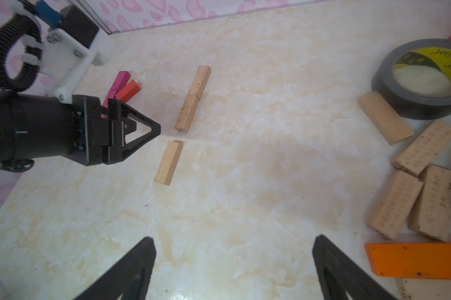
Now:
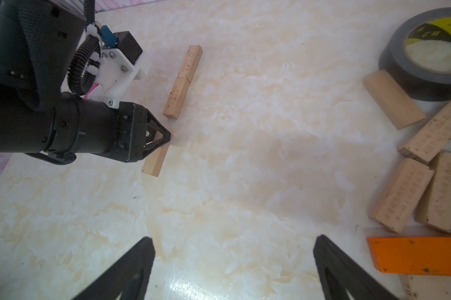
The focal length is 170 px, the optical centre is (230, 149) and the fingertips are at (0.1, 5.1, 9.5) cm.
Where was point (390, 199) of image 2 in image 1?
[385, 208]
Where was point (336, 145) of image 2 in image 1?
[334, 158]
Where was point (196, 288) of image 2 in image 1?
[205, 292]
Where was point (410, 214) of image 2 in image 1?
[403, 222]
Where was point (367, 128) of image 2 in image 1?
[363, 143]
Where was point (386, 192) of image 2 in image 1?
[381, 202]
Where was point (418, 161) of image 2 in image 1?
[409, 173]
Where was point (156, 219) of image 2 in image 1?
[166, 226]
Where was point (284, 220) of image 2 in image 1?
[288, 228]
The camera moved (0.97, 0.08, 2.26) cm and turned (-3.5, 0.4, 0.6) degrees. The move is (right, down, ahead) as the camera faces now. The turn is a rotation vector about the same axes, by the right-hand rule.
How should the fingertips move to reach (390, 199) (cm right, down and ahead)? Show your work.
In image 1: (385, 208)
Lens distortion: small
With the camera's turn undone = (385, 208) rotated by (3.5, -0.4, -0.6) degrees = (381, 195)
Shift in x = 381 − 390 = -9 px, too small to triangulate
Estimated depth ≈ 18.2 cm
Right of the camera ≈ 17.3 cm
Down from the camera ≈ 5.0 cm
From the fingertips = (right, down, depth) − fingertips = (17.3, 5.0, 18.2) − (0.1, 5.1, 9.5) = (17.2, -0.1, 8.7) cm
Between the fingers? no
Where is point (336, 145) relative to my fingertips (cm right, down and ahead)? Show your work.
In image 1: (334, 158)
Lens distortion: small
With the camera's turn undone = (334, 158) rotated by (3.5, -0.4, -0.6) degrees = (332, 147)
Shift in x = 332 − 336 = -4 px, too small to triangulate
Estimated depth ≈ 22.5 cm
Right of the camera = (x − centre x) × depth ÷ focal length = (336 − 230) × 22.5 ÷ 170 = 14.0 cm
Down from the camera = (y − centre y) × depth ÷ focal length = (145 − 149) × 22.5 ÷ 170 = -0.5 cm
From the fingertips = (right, down, depth) − fingertips = (14.0, -0.5, 22.5) − (0.1, 5.1, 9.5) = (13.9, -5.6, 13.0) cm
Between the fingers? no
